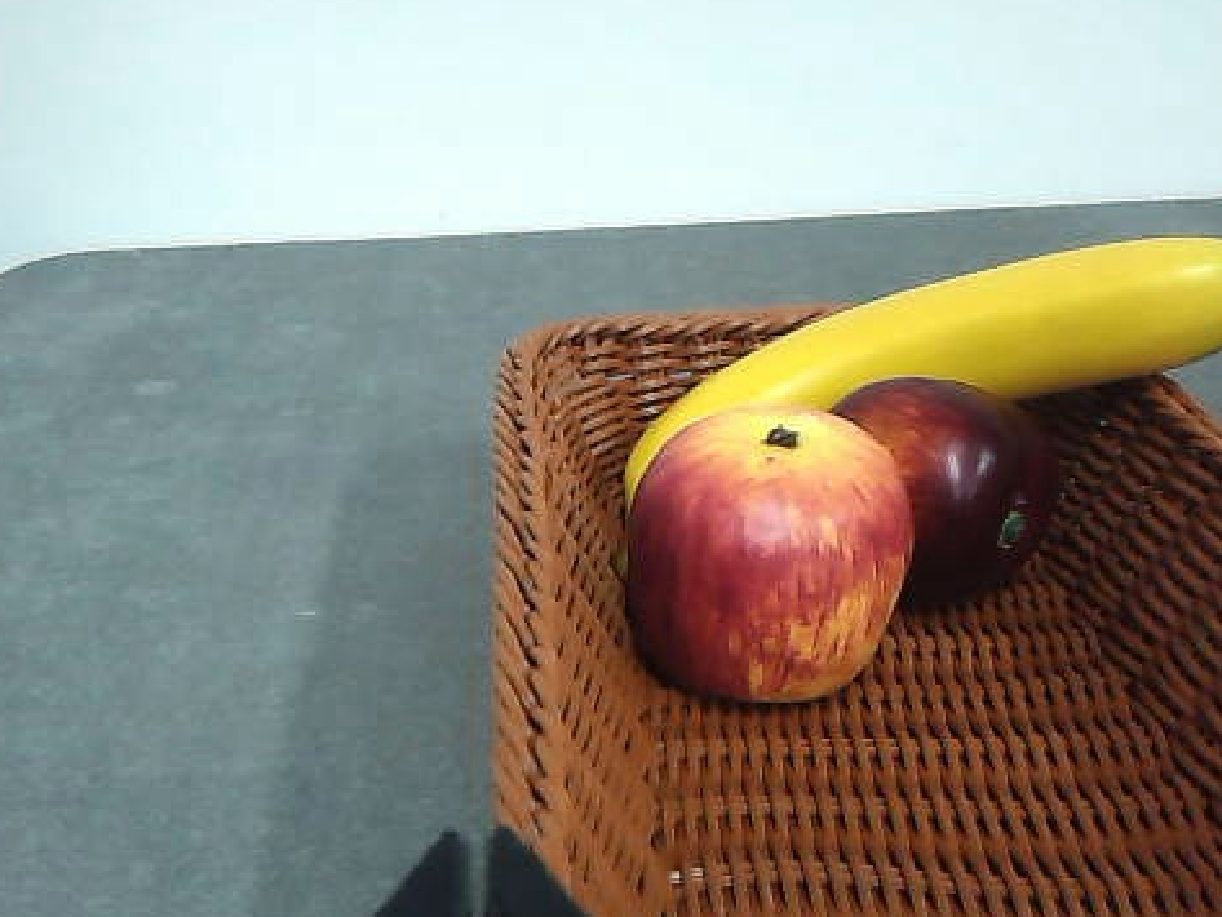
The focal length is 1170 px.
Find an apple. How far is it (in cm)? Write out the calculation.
Location: (766, 523)
Endpoints: (762, 701), (775, 410)
Apparent span = sqrt((775 - 762)**2 + (701 - 410)**2) = 291 px
True span ~ 7.3 cm
Distance = focal length * true span / apparent span = 1170 * 7.3 / 291 = 29.4 cm
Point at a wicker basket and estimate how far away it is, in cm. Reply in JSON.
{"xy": [972, 889], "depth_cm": 25.7}
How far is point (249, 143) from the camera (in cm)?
66.7
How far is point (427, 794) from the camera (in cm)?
30.1
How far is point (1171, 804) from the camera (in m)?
0.275
